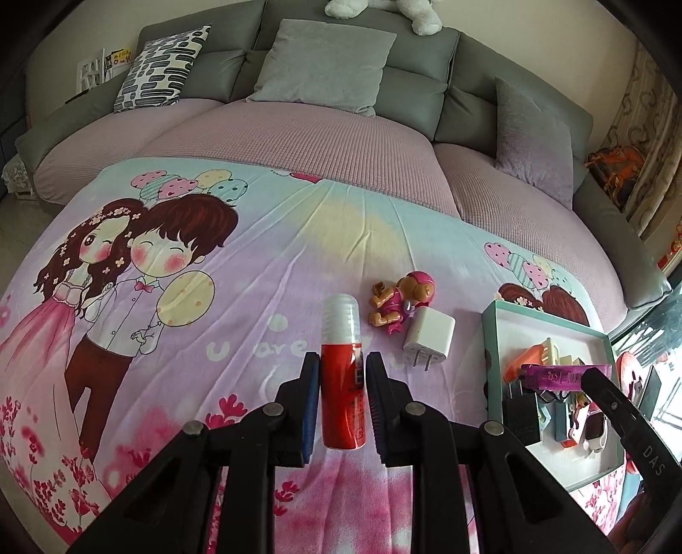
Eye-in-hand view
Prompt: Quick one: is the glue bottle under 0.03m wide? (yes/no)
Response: yes

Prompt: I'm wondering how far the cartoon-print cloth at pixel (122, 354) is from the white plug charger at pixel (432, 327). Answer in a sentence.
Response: The 3D distance between the white plug charger at pixel (432, 327) and the cartoon-print cloth at pixel (122, 354) comes to 0.298m.

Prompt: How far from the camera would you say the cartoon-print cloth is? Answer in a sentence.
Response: The z-distance from the camera to the cartoon-print cloth is 0.178m.

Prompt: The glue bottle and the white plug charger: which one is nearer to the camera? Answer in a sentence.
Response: In this photo, of the glue bottle and the white plug charger, the one closer to the camera is the glue bottle.

